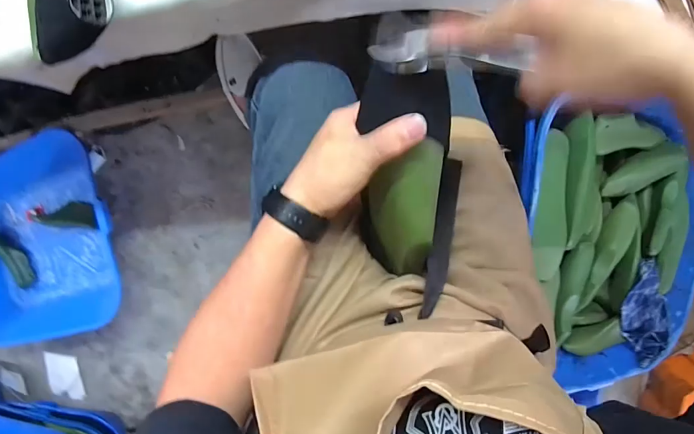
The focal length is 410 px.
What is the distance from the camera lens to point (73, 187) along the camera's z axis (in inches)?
35.81

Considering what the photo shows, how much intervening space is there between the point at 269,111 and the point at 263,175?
74mm

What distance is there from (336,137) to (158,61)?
2.460 feet

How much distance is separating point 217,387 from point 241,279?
0.316ft

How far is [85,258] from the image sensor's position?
38.94 inches

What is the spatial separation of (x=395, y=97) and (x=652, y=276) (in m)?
0.72

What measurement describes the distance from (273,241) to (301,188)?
5.0 cm

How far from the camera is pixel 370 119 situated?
0.32 metres

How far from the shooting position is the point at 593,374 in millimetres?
692

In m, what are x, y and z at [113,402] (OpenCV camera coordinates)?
(-0.704, 0.574, 1.016)

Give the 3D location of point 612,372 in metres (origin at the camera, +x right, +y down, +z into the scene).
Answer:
(0.594, 0.308, 0.703)

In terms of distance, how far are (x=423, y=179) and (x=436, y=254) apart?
0.273 feet

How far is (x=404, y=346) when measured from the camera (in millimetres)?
292

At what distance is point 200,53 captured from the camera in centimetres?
85.8

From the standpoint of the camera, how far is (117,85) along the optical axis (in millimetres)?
870

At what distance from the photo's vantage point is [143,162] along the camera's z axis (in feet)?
3.18

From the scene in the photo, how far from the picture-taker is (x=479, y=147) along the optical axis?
0.42m

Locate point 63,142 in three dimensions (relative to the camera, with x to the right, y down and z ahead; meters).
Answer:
(-0.748, -0.220, 0.895)
